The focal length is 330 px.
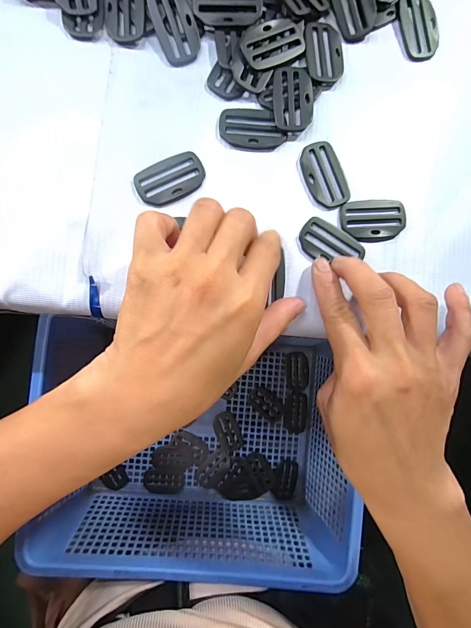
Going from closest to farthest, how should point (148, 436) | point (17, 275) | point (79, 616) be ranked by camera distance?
1. point (148, 436)
2. point (17, 275)
3. point (79, 616)

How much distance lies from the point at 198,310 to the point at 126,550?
0.930 feet

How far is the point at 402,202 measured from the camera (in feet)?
0.77

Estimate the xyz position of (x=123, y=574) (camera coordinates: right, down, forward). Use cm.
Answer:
(-9.7, 22.6, 28.9)

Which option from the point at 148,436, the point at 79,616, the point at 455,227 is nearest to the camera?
the point at 148,436

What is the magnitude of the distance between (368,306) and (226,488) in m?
0.31

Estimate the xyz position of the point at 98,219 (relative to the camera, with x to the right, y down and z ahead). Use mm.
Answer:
(-89, -61, 216)

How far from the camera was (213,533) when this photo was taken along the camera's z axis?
0.34 metres

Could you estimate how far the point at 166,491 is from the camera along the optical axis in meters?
0.39

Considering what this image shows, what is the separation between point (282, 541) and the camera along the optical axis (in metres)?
0.34

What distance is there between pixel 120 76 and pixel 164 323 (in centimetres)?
18.5

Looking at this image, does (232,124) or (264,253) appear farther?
(232,124)

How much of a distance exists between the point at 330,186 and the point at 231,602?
0.35 meters

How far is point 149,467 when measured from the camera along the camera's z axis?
0.39 meters

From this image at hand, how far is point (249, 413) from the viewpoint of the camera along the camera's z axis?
39.6 centimetres

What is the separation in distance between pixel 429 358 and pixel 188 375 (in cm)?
13.0

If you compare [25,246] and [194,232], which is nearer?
[194,232]

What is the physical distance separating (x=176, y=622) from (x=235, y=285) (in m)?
0.27

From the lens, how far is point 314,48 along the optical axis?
0.768 ft

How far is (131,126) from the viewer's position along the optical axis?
0.22 metres

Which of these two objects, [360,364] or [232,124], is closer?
[360,364]

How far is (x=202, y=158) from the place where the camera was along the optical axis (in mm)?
225

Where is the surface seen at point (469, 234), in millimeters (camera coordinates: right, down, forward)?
(167, -57, 238)
